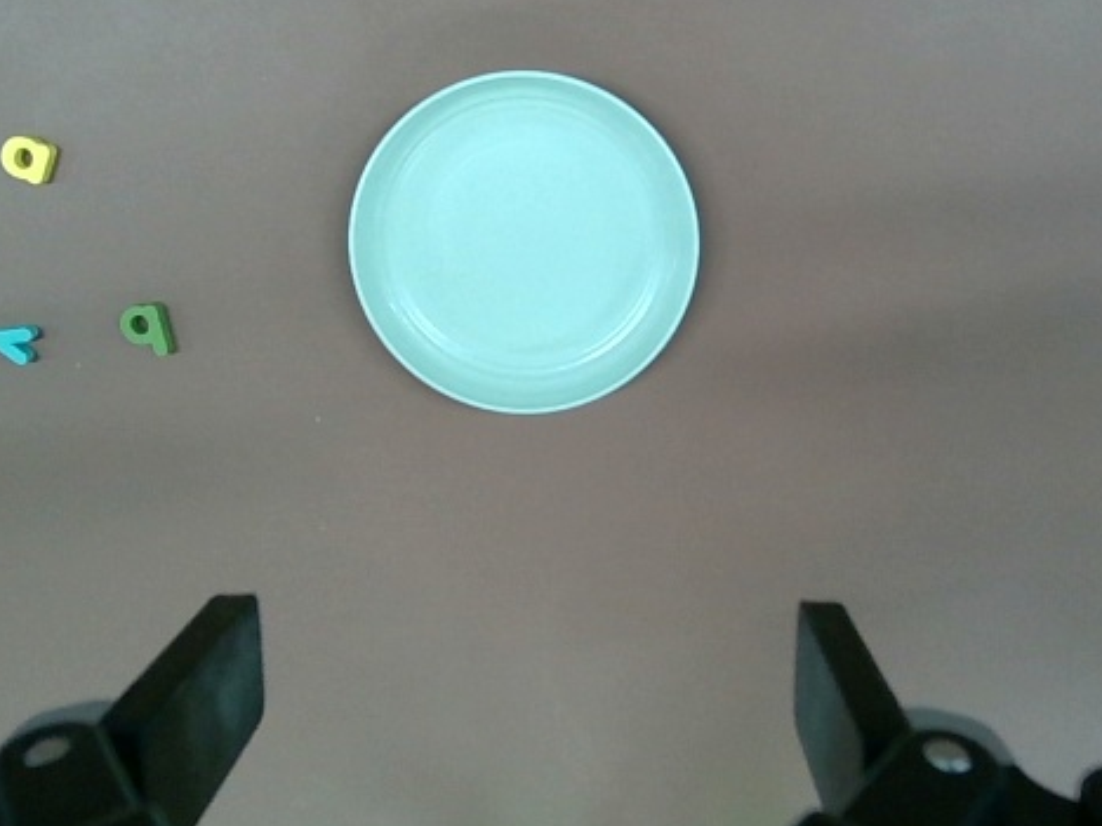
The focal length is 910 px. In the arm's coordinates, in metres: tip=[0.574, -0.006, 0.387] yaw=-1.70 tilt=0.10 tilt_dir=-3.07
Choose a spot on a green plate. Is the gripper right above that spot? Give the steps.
Green plate: at (521, 243)
Going straight down, the gripper lands at: (558, 253)
Gap right in the picture ≈ -0.022 m
Gap up in the picture ≈ 0.005 m
Picture right, in the arm's axes = (cos(yaw), sin(yaw)) = (cos(-1.70), sin(-1.70)) = (-0.129, -0.992)
Picture up, in the arm's axes = (-sin(yaw), cos(yaw)) = (0.992, -0.129)
Move = gap right · picture right + gap up · picture up = -0.022 · (-0.129, -0.992) + 0.005 · (0.992, -0.129) = (0.008, 0.021) m
Goal = tip + move = (0.574, -0.006) + (0.008, 0.021) = (0.582, 0.015) m
Length of the move = √(0.008² + 0.021²) = 0.022 m
Lined up (within 0.02 m)? 0.022 ≥ 0.02, so no
